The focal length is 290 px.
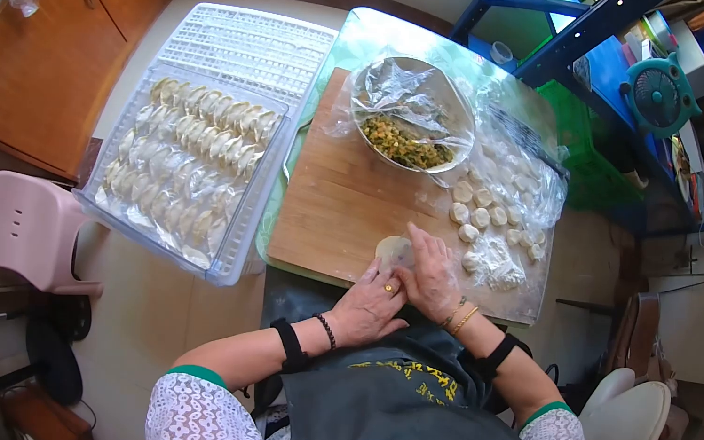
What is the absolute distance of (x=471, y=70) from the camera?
0.565 m

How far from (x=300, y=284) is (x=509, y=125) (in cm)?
54.9

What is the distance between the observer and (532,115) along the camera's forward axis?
0.582 m

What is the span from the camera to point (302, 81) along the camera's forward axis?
1.938 ft

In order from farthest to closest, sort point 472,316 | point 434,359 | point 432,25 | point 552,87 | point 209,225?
point 432,25 > point 552,87 > point 209,225 > point 434,359 > point 472,316

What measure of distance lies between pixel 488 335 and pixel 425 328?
0.175 m

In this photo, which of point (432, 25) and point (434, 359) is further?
point (432, 25)

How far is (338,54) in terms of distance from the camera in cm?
50.3

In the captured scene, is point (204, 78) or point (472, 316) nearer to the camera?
point (472, 316)

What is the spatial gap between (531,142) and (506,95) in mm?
129

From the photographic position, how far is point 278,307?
43.6 centimetres

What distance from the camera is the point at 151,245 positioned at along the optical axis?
0.422 m

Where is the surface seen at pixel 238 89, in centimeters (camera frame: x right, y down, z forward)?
(-24.6, -28.7, 55.0)

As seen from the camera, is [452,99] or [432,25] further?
[432,25]

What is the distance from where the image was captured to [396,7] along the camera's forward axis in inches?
44.54

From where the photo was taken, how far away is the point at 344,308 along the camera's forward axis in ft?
1.252

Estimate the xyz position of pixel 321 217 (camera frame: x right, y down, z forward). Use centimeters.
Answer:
(-4.7, -0.4, 43.7)

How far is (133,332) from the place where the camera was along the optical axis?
0.769 metres

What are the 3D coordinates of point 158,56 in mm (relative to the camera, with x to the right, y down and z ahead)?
(-487, -417, 518)

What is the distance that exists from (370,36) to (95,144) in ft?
3.558

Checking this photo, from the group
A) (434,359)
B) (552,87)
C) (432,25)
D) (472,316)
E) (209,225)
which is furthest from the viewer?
(432,25)

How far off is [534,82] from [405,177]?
49.7 centimetres

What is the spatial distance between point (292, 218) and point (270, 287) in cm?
13.2
